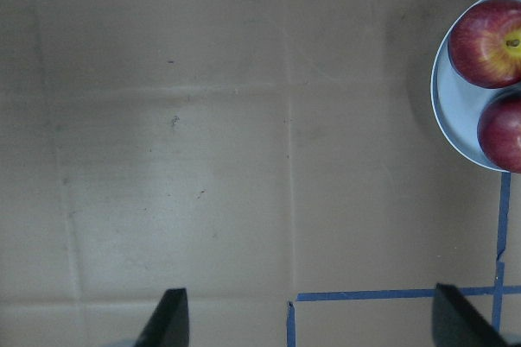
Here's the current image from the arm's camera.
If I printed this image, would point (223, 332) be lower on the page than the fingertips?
Yes.

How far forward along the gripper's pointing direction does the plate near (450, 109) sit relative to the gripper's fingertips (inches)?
Roughly 10.3 in ahead of the tips.

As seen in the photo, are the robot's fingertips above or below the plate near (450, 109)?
The robot's fingertips appear below the plate near (450, 109) in the photo.

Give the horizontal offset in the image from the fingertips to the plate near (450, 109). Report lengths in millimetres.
162 mm to the right, roughly.

